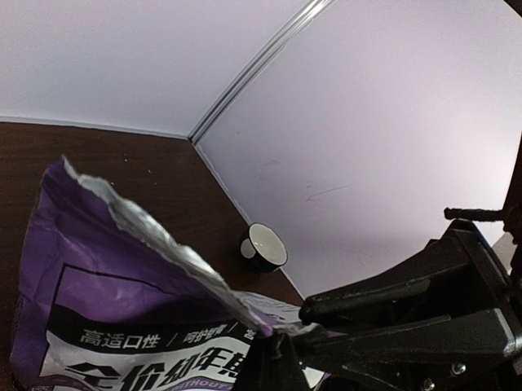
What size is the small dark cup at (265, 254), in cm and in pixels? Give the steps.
True size ≈ 10.8 cm
Endpoints: (250, 226), (274, 270)
Size in the image = √((274 − 250)² + (270 − 226)²) = 50 px
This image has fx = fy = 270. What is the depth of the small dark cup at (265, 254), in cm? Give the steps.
Depth = focal length × true size / size in the image = 270 × 10.8 / 50 = 58.3 cm
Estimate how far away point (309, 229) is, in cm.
70.3
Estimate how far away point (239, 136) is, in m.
0.777
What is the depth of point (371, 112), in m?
0.607
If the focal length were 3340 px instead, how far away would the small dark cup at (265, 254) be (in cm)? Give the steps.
Depth = focal length × true size / size in the image = 3340 × 10.8 / 50 = 721.4 cm
